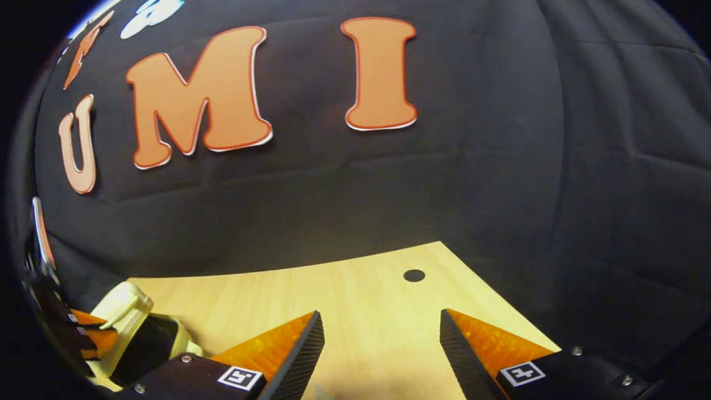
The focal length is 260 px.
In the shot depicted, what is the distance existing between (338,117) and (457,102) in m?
0.30

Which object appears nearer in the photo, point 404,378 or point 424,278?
point 404,378

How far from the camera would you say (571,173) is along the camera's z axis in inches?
18.81

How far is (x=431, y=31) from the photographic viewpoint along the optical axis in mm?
458

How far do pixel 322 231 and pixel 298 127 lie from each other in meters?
0.29

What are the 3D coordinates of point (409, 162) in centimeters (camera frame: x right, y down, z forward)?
(12.9, -10.3, 59.0)

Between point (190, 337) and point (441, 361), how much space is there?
51.7 cm

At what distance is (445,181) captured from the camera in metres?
0.63

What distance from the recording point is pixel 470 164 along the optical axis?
0.62m

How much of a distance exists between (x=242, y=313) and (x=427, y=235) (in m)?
0.55

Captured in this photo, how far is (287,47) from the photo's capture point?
42.3cm

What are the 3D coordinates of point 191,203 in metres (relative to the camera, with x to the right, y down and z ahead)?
(-0.398, 0.006, 0.520)

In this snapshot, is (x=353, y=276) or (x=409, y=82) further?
(x=353, y=276)

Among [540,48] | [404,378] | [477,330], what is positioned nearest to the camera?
[477,330]

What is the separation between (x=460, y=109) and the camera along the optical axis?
55.5 centimetres

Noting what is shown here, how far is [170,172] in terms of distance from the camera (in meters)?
0.47

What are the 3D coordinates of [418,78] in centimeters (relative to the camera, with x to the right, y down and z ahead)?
(13.8, -31.5, 50.5)

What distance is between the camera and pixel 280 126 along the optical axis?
19.41 inches

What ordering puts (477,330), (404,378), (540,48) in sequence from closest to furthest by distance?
(477,330) → (404,378) → (540,48)

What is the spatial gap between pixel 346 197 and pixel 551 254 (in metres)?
0.63

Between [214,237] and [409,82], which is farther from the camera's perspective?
[214,237]

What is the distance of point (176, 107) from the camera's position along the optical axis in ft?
1.36

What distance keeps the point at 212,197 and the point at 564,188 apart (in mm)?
891
